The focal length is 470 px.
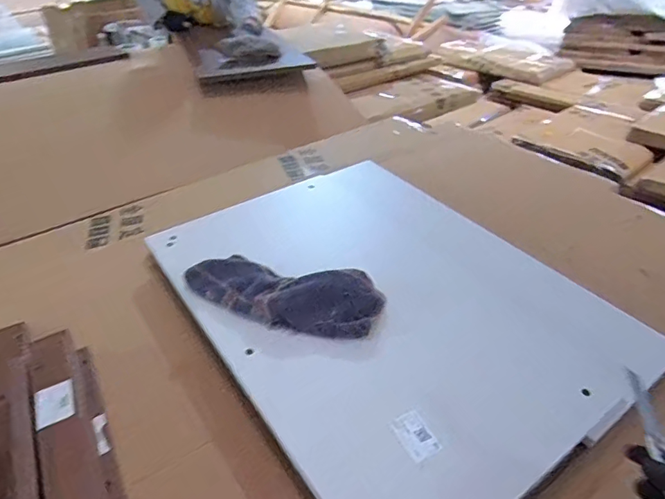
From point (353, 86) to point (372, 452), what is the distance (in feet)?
5.528

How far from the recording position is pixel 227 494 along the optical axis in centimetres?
58.3

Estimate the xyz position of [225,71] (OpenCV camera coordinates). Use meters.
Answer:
(-0.343, -0.570, 1.498)

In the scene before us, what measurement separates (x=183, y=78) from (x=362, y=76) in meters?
0.775

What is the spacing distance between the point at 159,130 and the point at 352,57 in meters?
0.862

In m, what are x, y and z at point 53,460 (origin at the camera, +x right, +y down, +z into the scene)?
(-0.316, 0.238, 0.530)

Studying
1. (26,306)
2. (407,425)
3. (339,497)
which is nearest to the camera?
(339,497)

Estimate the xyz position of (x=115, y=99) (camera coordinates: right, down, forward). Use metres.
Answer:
(-0.642, -0.443, 1.383)

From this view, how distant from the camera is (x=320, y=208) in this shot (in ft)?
3.356

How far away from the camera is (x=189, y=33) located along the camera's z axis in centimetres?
206.5

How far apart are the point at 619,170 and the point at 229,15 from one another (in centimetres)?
185.1

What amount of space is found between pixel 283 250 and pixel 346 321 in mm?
361

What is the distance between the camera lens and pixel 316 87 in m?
1.592

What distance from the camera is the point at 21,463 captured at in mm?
522

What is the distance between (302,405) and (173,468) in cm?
19.4

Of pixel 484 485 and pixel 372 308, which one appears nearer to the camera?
pixel 484 485

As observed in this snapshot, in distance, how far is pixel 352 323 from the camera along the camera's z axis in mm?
685

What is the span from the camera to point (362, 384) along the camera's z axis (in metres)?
0.621

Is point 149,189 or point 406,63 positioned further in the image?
point 406,63

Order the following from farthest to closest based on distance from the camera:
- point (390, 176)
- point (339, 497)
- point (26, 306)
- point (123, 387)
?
point (390, 176) > point (26, 306) > point (123, 387) > point (339, 497)

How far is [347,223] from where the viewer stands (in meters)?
1.033

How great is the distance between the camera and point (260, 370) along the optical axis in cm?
64.1

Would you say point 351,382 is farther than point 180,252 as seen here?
No
